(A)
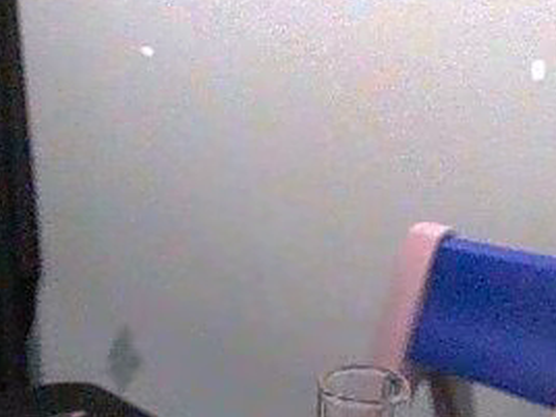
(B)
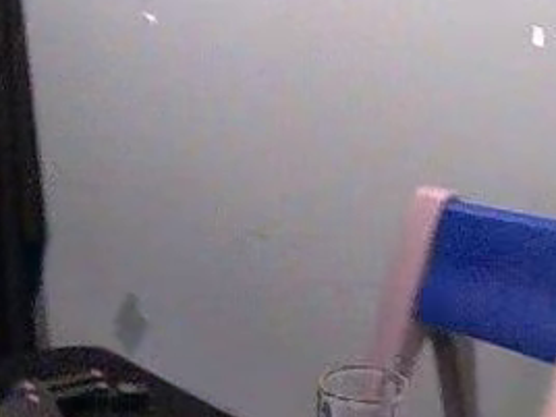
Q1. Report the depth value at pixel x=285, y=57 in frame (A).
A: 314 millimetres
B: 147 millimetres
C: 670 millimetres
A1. C: 670 millimetres

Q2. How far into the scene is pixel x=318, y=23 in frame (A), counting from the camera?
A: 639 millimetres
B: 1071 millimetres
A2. A: 639 millimetres

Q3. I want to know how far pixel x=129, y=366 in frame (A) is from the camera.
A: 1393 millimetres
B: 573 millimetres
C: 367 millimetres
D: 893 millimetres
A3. D: 893 millimetres

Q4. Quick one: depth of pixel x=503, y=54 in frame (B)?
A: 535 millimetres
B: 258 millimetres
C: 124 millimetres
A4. A: 535 millimetres

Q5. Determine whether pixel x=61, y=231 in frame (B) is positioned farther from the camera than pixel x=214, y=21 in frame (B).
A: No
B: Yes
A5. B: Yes

